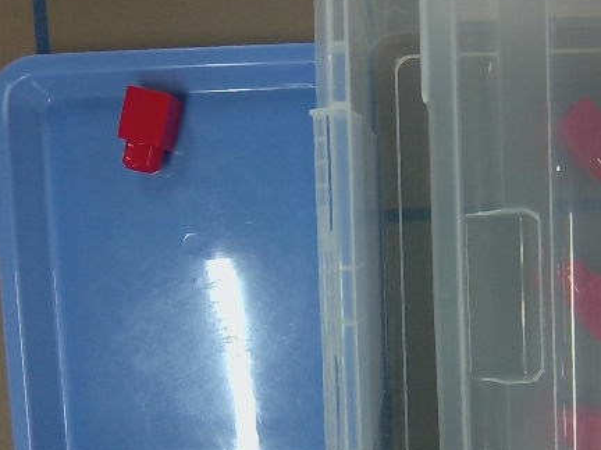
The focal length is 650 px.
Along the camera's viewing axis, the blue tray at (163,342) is 49.9 centimetres out.
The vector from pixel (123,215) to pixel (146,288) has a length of 5.7 centimetres.
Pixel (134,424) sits 50.3 centimetres from the camera.
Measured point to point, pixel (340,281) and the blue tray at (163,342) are 23.1 centimetres apart.
